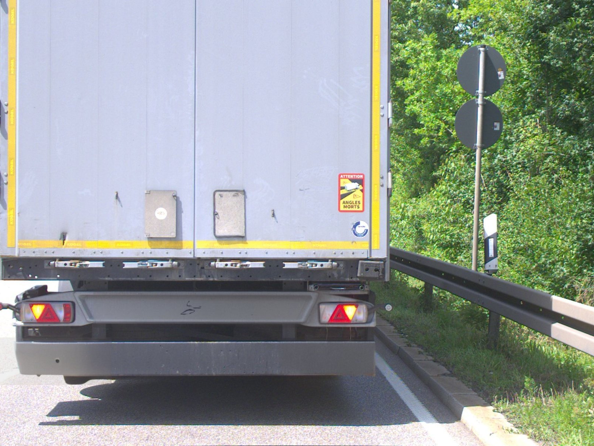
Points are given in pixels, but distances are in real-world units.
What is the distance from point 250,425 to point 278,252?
1256mm

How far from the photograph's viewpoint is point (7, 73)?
25.7ft

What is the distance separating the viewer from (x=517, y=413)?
837 cm

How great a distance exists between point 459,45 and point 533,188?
11352mm

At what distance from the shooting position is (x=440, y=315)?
15196mm

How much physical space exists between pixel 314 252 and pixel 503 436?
1.65 m

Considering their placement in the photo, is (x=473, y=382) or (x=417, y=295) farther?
(x=417, y=295)

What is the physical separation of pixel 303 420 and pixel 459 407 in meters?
1.17

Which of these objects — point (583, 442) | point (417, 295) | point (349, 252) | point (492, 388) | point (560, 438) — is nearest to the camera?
point (583, 442)

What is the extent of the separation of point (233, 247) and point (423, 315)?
722 centimetres

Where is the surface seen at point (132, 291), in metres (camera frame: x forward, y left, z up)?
(10.26, 1.33, -0.55)

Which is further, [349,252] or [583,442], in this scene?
[349,252]

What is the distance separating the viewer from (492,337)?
11.6 meters

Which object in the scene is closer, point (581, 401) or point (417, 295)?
point (581, 401)

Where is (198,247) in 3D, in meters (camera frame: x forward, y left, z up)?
(8.14, 0.63, -0.16)

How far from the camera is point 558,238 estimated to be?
18.2 m

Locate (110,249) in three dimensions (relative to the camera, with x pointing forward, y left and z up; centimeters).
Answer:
(812, 119, -17)

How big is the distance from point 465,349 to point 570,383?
1.68 meters

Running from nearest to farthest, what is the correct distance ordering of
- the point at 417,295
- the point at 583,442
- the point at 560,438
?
1. the point at 583,442
2. the point at 560,438
3. the point at 417,295

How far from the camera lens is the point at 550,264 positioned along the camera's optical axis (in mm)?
18237

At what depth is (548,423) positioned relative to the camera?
7949 millimetres

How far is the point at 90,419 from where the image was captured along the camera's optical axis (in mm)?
8599

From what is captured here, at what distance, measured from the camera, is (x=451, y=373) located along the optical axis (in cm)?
1068
